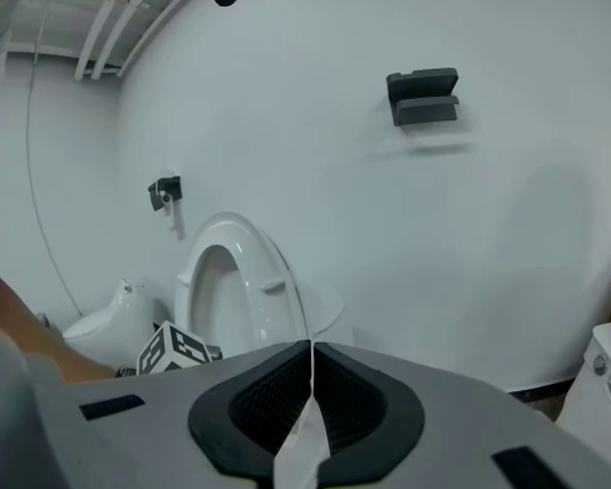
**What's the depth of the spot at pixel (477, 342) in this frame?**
41.6cm.

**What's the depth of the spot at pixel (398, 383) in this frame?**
6.0cm.

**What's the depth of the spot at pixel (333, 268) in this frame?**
57.3cm.

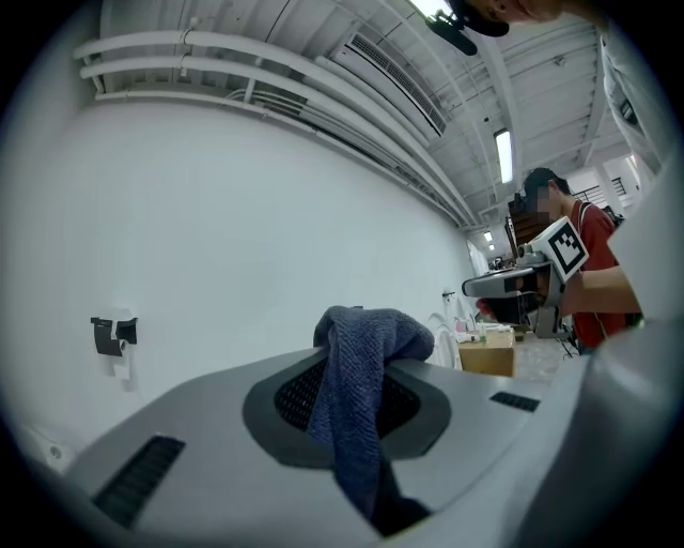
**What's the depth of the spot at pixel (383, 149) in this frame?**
141.8cm.

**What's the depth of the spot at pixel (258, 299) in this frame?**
68.0cm.

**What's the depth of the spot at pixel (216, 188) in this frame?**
64.4cm.

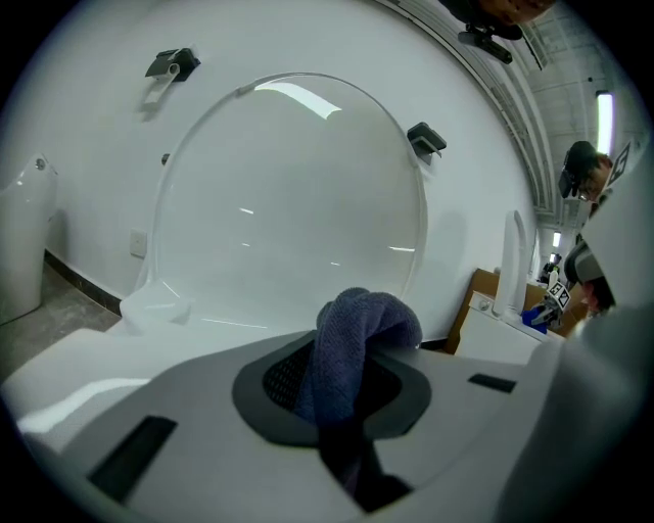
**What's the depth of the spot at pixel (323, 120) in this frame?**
17.1cm.

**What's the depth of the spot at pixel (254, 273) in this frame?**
14.7cm.

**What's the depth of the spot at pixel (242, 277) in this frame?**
14.3cm.

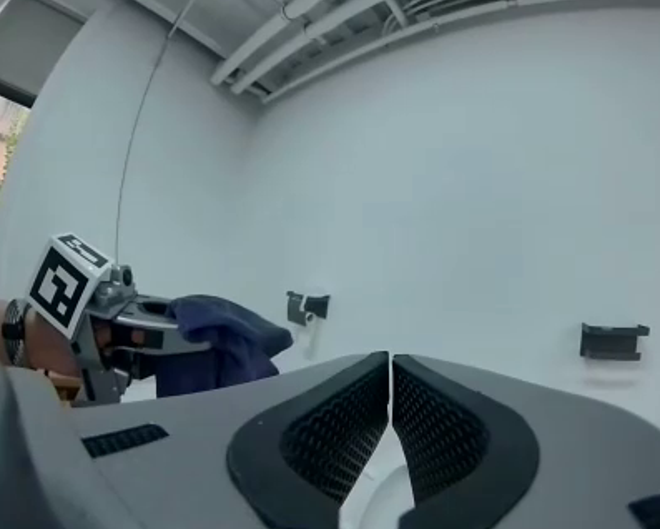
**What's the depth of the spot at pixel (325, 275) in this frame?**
114.4cm.

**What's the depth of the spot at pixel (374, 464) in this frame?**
55.1cm.

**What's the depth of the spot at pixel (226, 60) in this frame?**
141.1cm.

